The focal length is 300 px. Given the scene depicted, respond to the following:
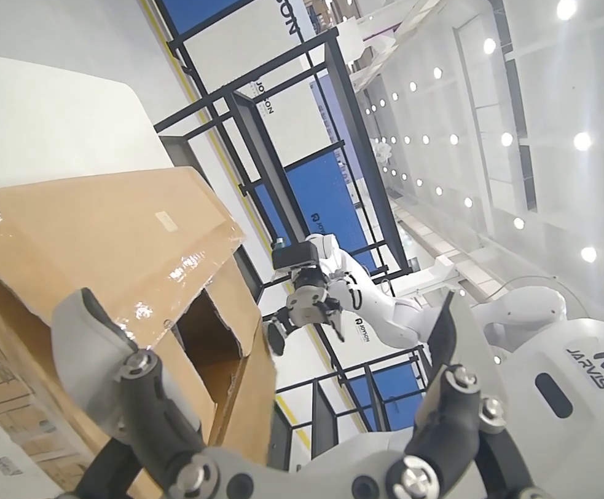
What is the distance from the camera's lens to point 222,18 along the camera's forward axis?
2.628 meters

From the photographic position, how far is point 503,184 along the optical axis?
5.369 meters

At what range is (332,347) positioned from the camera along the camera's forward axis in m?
3.603

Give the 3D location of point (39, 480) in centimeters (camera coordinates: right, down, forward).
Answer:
(-16.6, 14.3, 15.6)

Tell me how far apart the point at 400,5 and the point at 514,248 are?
4.740 m

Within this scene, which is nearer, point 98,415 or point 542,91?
point 98,415

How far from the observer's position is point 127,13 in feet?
7.162

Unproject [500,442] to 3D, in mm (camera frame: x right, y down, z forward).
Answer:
(53, 50, 70)

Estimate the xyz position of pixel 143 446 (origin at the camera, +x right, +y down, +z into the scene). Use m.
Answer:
(-0.035, 0.043, 0.060)

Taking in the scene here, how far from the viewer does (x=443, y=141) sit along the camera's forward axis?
6.201m

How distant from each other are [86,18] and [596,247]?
640.6 cm

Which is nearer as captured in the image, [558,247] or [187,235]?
[187,235]

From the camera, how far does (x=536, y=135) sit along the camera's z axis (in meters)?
4.575

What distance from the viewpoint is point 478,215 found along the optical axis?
20.583ft

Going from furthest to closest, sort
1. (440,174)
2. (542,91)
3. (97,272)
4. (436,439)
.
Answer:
(440,174) → (542,91) → (97,272) → (436,439)

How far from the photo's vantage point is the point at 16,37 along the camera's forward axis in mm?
1141

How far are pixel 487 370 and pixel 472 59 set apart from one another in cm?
649.4

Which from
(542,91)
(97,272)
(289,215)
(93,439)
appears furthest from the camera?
(542,91)

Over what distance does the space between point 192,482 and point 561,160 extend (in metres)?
5.996

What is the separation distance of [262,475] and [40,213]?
18.4 cm

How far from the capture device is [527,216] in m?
5.200

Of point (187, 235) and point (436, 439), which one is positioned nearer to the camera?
point (436, 439)

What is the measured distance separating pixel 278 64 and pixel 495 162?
585.0cm
